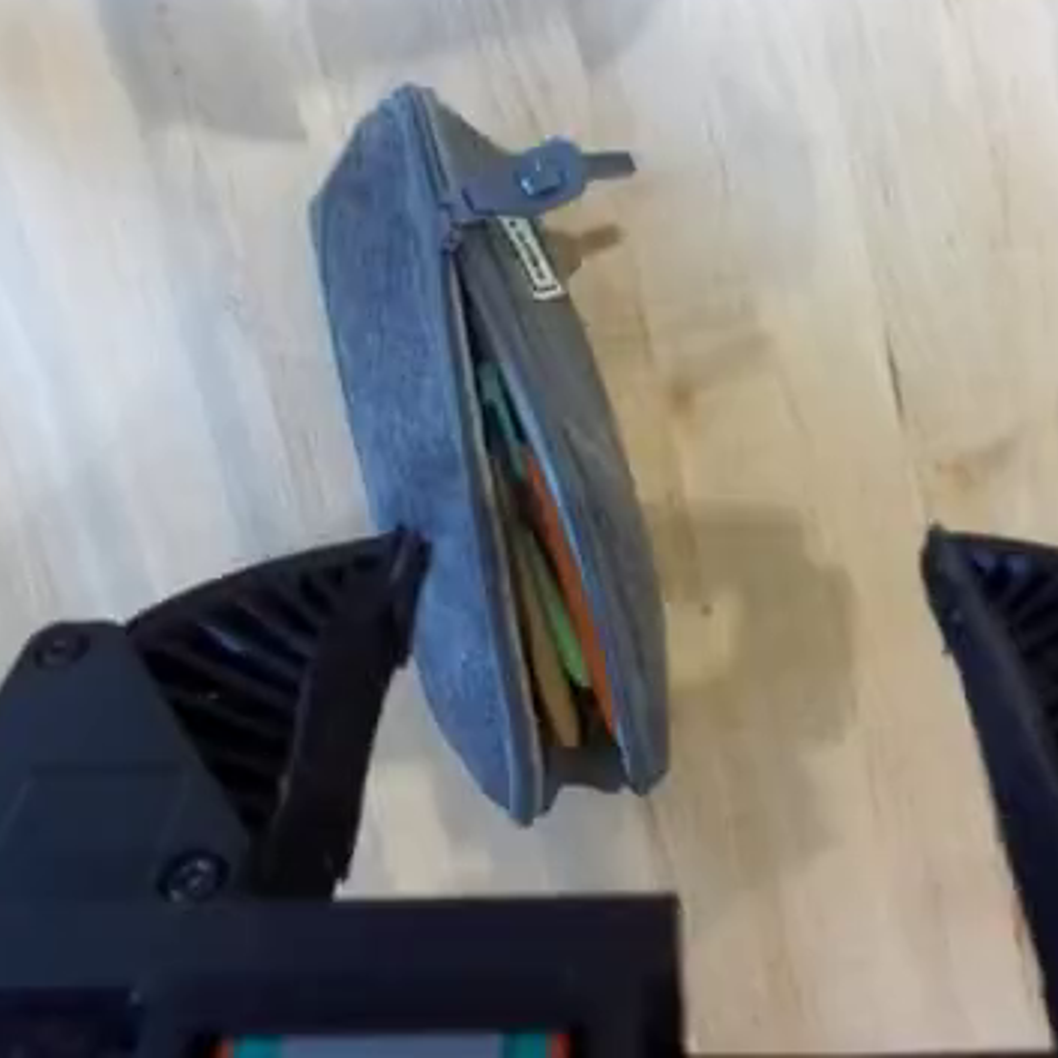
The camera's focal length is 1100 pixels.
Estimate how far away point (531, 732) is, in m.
0.33
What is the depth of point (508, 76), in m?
0.40
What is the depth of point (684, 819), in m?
0.42
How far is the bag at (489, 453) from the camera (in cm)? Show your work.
True size ≈ 21.7 cm
Opposite edges: (466, 122), (516, 819)
Size in the image = √((516 - 466)² + (819 - 122)²) = 699 px
Distance = focal length × true size / size in the image = 1100 × 21.7 / 699 = 34.1 cm
